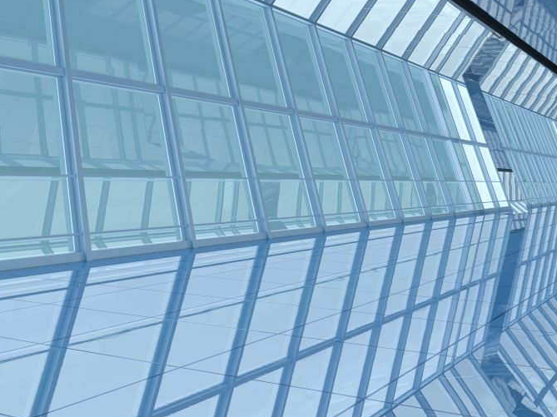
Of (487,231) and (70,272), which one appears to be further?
(487,231)

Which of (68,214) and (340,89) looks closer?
(340,89)

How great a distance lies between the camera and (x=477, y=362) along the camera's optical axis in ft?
13.7

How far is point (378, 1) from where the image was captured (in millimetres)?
11573

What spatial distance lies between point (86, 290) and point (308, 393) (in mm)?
3483

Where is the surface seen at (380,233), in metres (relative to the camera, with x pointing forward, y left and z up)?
(13.68, -1.85, -0.41)

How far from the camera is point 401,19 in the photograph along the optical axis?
1317cm

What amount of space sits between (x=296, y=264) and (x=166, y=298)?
270 centimetres

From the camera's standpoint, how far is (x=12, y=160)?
174 ft

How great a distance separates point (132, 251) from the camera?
954cm

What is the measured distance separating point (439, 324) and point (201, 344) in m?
1.64

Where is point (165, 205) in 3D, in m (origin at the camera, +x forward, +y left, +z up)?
(45.82, 6.94, 0.30)

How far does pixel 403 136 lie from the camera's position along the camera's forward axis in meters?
19.4

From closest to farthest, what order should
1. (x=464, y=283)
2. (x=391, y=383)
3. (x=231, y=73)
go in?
(x=391, y=383)
(x=464, y=283)
(x=231, y=73)

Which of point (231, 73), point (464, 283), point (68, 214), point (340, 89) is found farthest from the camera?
point (68, 214)

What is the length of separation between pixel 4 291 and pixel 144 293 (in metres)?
1.16

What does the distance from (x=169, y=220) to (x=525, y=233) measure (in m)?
33.5

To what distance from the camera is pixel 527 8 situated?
1124 cm

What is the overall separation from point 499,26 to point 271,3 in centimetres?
460

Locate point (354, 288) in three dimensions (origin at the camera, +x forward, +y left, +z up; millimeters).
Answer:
(6799, -670, -654)

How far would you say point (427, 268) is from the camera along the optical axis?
27.4ft

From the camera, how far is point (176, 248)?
1027cm

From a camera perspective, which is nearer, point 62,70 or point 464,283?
point 464,283
